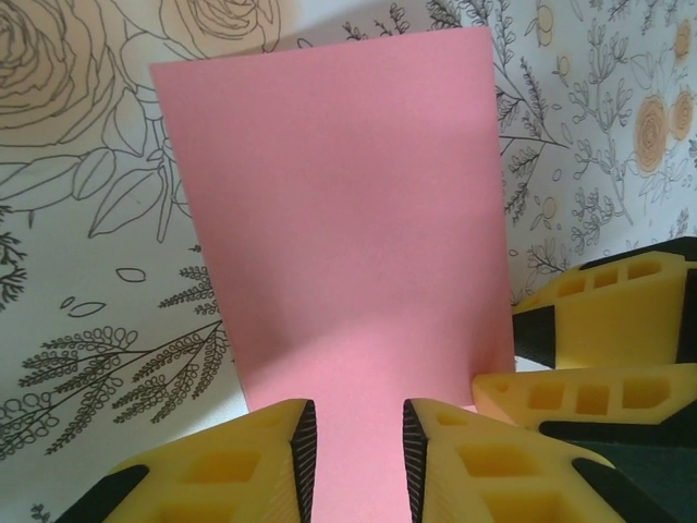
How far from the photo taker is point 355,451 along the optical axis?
127mm

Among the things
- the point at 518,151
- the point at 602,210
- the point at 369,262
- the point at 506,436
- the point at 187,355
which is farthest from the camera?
the point at 602,210

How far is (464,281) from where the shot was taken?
0.139 metres

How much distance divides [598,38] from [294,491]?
0.202 meters

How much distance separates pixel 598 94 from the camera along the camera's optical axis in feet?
0.594

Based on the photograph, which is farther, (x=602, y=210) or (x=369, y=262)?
(x=602, y=210)

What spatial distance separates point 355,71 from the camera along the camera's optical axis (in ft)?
0.349

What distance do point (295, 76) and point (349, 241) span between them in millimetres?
43

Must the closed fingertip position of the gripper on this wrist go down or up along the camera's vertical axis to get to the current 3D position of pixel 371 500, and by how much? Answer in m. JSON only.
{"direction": "down", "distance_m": 0.041}

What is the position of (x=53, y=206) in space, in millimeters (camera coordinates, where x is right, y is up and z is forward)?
(-55, 10, 77)

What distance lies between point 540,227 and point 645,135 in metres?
0.099

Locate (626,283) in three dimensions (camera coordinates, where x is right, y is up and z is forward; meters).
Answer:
(0.089, -0.007, 0.137)

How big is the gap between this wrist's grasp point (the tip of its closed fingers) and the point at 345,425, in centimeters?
3.3

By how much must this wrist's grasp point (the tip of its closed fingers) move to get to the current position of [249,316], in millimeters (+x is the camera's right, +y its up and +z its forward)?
(-27, 21, 9)

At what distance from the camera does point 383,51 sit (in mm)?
109

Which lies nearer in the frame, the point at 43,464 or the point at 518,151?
the point at 43,464

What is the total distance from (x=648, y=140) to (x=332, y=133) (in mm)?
193

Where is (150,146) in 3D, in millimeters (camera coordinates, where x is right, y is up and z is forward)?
(-41, 23, 85)

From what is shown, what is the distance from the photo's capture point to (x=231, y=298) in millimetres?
99

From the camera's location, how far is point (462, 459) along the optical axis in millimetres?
67

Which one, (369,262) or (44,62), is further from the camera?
(369,262)

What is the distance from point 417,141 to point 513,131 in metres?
0.052

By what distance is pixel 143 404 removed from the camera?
0.091 metres

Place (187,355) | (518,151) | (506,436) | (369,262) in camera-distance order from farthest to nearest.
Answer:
(518,151)
(369,262)
(187,355)
(506,436)

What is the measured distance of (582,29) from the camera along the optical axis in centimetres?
16.7

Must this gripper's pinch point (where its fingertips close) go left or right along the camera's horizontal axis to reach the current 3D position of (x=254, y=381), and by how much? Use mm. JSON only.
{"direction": "left", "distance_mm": 26}
